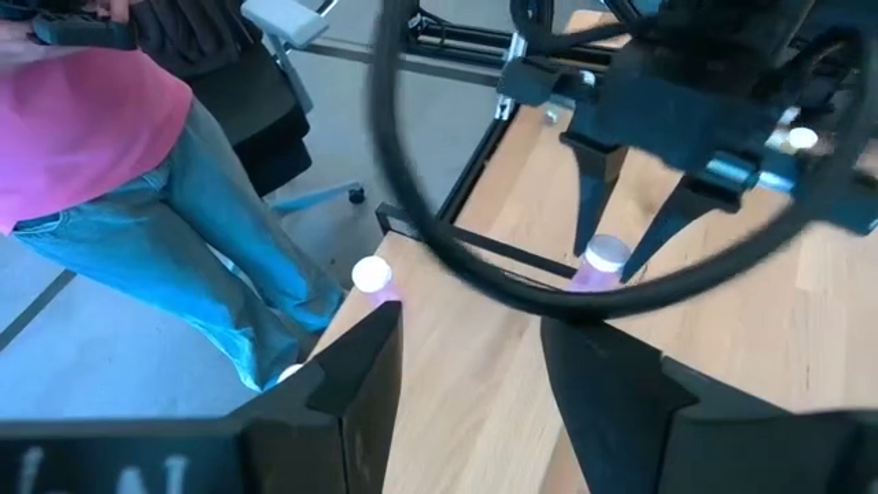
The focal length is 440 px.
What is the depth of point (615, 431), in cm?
7.5
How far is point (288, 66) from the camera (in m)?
1.224
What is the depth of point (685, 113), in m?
0.156
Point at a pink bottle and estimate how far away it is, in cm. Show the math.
Position in the image: (608, 253)
Opposite edges: (580, 258), (619, 276)
Apparent span = √((619 − 580)² + (276 − 258)²) = 43 px
Actual span ≈ 2.4 cm
Depth = focal length × actual span ÷ apparent span = 440 × 2.4 ÷ 43 = 24.6 cm
